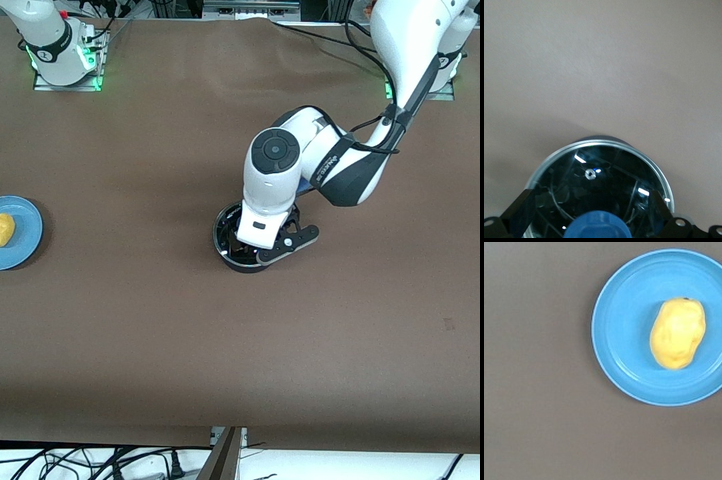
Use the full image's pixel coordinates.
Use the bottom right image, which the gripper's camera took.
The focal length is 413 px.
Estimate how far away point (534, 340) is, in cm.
54.2
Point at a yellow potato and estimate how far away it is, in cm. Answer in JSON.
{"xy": [677, 333], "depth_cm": 48.6}
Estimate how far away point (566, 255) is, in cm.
51.6
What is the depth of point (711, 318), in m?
0.524
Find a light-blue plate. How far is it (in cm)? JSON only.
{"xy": [621, 333], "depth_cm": 53.1}
